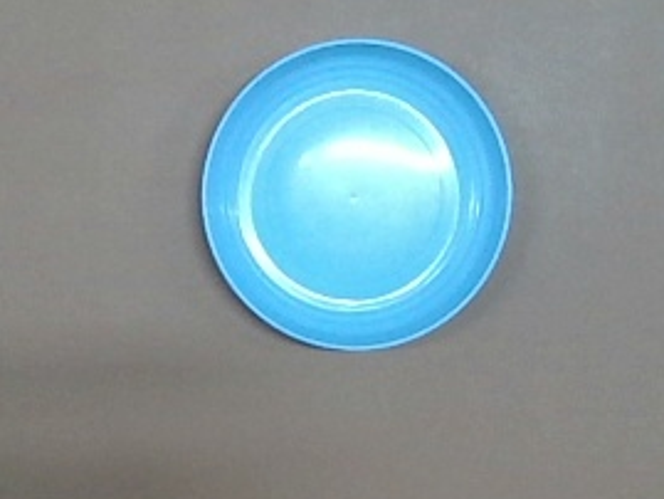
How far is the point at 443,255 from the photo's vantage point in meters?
0.641

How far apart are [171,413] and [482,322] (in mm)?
218

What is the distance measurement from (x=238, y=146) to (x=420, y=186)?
0.122 m

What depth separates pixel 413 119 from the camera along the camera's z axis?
63.8cm

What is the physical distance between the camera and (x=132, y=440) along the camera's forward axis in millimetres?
638

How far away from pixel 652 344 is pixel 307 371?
231mm

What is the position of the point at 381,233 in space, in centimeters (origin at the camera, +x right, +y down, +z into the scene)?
(3.1, -1.0, 64.0)

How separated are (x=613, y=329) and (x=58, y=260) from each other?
37.5 centimetres

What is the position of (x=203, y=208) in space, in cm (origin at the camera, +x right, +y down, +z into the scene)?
(-8.3, -2.6, 61.3)

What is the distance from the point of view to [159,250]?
63.4 cm

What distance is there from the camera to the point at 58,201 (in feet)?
2.063

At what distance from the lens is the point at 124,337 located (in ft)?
2.084

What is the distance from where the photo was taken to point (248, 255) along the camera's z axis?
2.060 feet

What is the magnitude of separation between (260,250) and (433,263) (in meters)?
0.114

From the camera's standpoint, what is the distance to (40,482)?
2.084 ft

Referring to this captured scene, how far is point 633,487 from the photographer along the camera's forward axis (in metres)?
0.661

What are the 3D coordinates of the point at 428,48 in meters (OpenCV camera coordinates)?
(0.061, -0.130, 0.642)
